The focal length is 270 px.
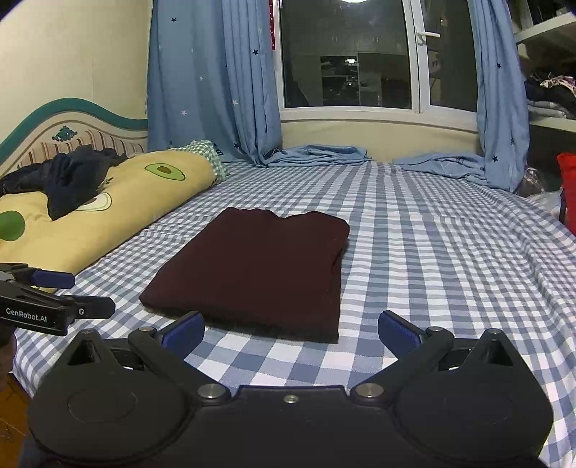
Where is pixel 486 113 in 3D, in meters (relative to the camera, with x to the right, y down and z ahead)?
(0.933, -0.641, 0.907)

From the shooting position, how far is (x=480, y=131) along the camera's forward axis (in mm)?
996

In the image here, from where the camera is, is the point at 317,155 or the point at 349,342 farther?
the point at 317,155

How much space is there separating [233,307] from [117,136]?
1.514 metres

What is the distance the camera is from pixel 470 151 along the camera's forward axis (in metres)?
1.154

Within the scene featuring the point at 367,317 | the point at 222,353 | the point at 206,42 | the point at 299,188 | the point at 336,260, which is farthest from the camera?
the point at 206,42

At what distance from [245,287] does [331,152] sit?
116.0 cm

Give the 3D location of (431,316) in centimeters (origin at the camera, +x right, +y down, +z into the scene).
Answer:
(18.4, 9.0, 31.2)

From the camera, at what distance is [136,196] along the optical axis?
649mm

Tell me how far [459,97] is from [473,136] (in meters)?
0.250

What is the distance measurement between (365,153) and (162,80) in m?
1.340

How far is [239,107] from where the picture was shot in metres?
1.260

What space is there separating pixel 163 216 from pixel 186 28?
1.333m

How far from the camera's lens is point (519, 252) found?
16.96 inches

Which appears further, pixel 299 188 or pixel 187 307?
pixel 299 188

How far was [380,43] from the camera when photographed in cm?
115.9

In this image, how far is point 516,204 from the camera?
2.225 ft

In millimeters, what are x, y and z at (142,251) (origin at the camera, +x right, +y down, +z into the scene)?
(-339, 7, 547)

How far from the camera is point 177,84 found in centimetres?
134.4

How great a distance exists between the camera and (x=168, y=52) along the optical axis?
4.043 ft

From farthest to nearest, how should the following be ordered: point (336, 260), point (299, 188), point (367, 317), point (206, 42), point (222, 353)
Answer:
point (206, 42) > point (299, 188) > point (336, 260) > point (367, 317) > point (222, 353)

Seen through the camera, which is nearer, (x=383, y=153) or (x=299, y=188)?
(x=299, y=188)

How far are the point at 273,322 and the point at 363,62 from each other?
155.6 cm
